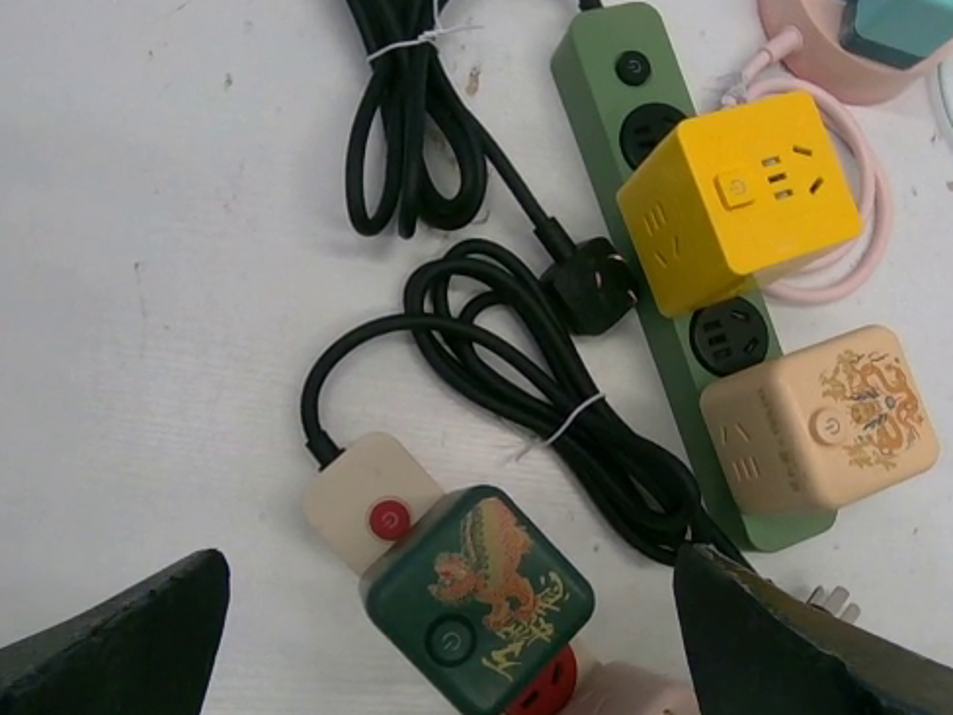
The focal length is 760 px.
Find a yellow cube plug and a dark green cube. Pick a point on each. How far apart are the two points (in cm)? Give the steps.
Yellow cube plug: at (741, 194), depth ≈ 26.4 cm
Dark green cube: at (479, 600), depth ≈ 23.1 cm
Offset in the image plane ≈ 16.1 cm
Depth offset = 26.4 − 23.1 = 3.3 cm
Straight-line distance = √(offset in the image plane² + depth offset²) = √(16.1² + 3.3²) = 16.4 cm
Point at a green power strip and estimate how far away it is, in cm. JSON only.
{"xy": [614, 63], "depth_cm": 33.1}
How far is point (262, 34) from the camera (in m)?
0.33
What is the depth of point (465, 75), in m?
0.35
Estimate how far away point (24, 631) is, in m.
0.28
